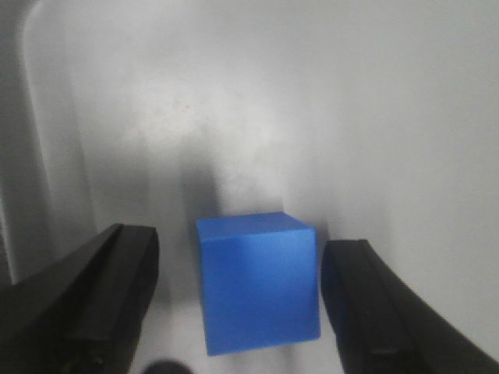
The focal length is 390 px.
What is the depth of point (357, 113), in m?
0.156
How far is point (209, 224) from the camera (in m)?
0.134
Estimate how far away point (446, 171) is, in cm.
16.7
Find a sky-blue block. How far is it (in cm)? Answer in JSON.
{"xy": [259, 257], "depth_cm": 11.4}
